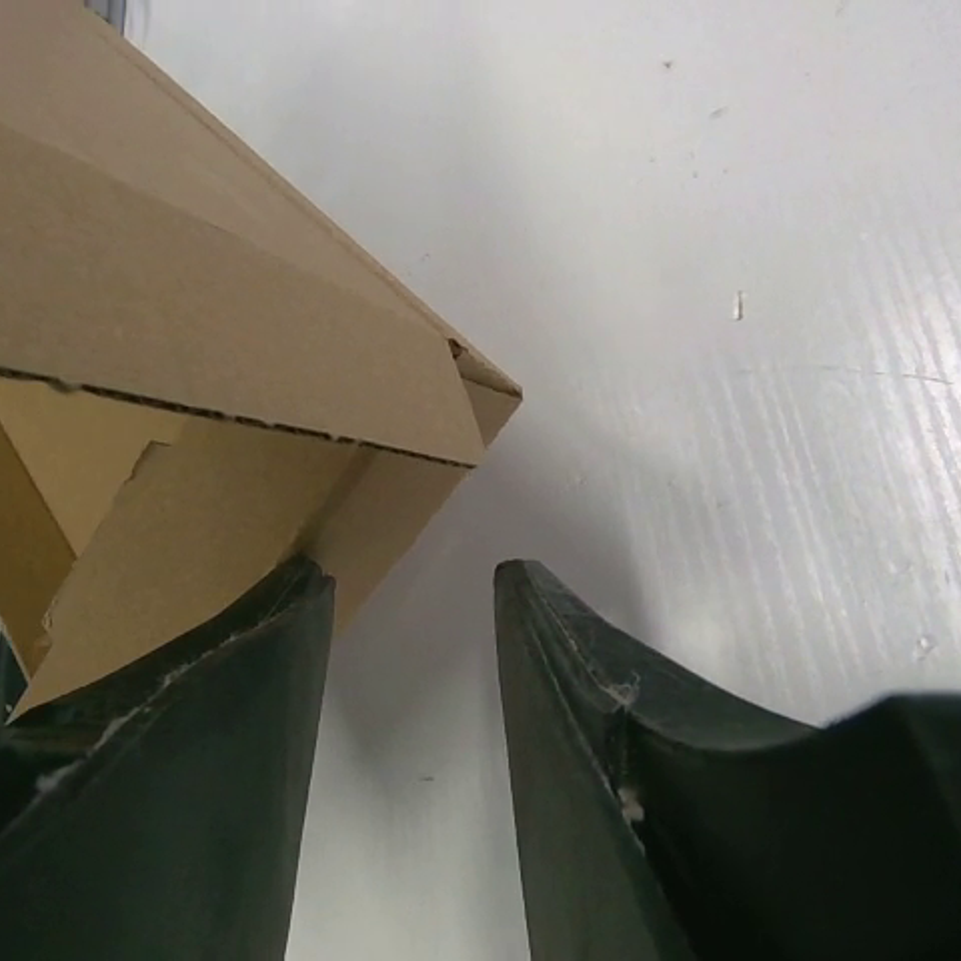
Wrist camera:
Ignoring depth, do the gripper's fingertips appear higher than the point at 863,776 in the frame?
yes
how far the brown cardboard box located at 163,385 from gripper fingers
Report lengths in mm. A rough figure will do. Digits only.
78
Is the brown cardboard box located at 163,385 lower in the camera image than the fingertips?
no
